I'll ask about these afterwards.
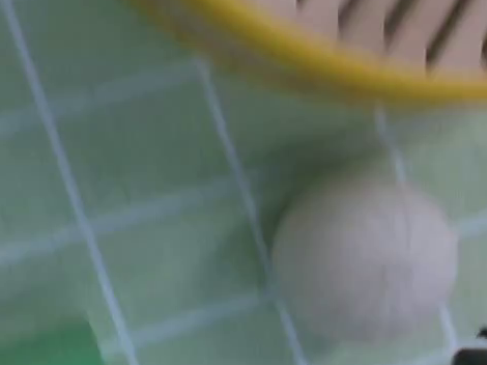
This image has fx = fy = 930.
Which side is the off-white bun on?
right

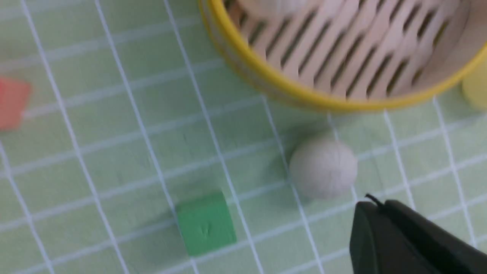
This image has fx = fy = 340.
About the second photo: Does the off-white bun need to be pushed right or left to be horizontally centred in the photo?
left

